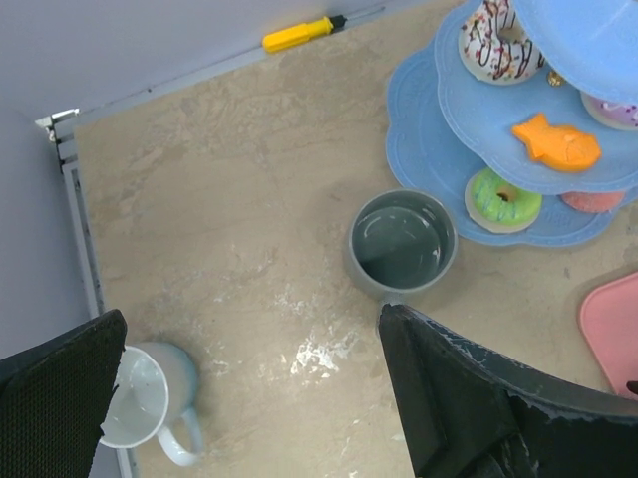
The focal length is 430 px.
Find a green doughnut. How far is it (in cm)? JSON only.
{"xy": [502, 206], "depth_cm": 39.3}
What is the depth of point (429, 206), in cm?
37.8
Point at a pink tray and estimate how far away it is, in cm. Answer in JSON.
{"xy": [637, 319], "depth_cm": 39.6}
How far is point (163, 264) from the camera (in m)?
0.481
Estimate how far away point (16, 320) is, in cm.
42.2
